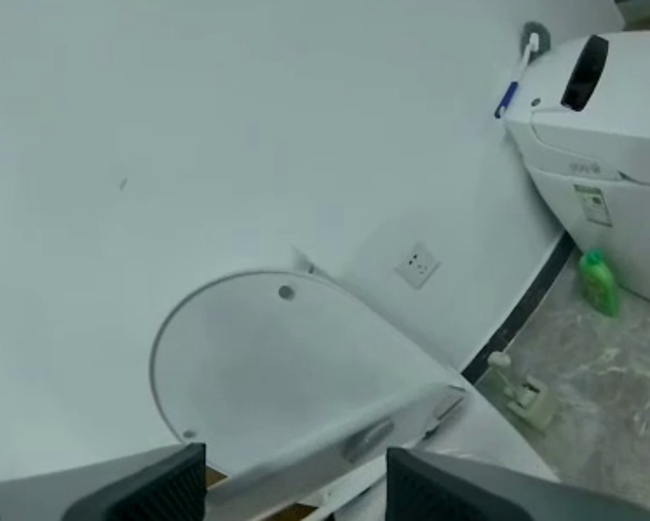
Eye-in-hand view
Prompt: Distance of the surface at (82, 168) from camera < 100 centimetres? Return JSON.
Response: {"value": true}

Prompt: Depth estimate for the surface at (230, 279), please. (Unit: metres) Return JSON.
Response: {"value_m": 0.292}

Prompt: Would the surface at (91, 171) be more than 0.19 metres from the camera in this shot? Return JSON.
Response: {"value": true}

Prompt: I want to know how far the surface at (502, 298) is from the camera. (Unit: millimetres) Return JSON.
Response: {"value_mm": 678}

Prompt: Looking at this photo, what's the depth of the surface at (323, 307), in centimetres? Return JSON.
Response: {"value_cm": 30.7}

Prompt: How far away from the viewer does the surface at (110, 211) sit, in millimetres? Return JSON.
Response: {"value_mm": 427}

